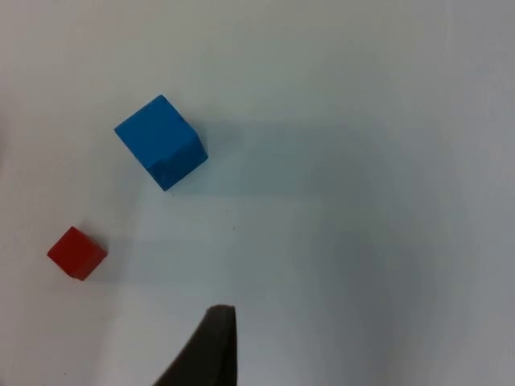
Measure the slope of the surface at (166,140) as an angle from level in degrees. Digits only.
1
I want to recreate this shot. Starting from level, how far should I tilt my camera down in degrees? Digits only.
70
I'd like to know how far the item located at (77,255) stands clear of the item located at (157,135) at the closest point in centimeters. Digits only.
6.8
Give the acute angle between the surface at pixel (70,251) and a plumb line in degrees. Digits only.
85
